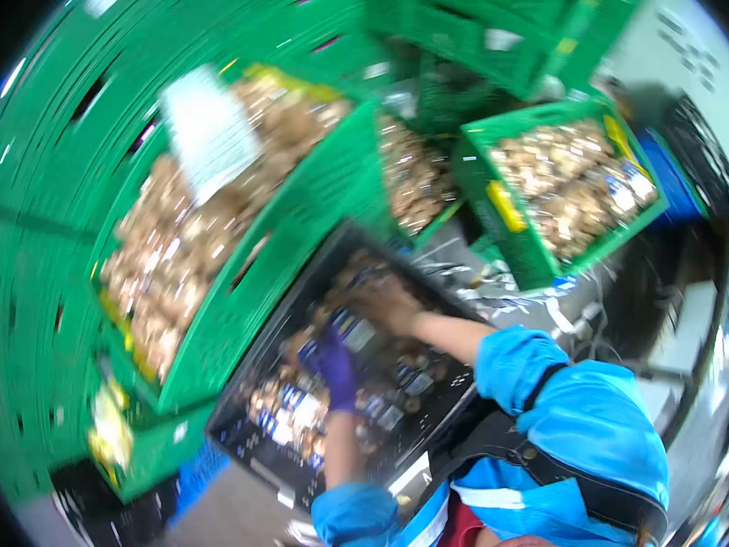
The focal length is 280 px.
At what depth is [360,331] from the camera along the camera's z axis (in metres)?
0.563

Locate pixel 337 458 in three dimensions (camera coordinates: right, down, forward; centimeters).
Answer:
(-4.8, 30.1, 38.7)

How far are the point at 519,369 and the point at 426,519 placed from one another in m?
0.191

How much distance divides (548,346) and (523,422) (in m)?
0.113

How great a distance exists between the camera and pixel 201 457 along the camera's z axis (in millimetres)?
1150

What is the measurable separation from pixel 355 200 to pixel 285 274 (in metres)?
0.186

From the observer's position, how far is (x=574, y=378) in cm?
20.5

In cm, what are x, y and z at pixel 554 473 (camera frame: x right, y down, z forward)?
(15.9, 16.7, 15.0)

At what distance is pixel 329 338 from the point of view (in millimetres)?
565

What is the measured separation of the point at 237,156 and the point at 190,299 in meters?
0.220

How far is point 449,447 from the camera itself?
19.05 inches

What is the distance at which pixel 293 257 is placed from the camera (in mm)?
467

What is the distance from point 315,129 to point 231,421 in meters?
0.657

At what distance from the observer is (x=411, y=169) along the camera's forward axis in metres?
0.977

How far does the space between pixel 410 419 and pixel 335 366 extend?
0.235 m

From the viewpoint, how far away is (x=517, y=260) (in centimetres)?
57.6

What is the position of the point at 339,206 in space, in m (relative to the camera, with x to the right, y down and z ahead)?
(-0.045, -0.118, 0.485)

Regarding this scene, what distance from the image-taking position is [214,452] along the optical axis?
44.01 inches
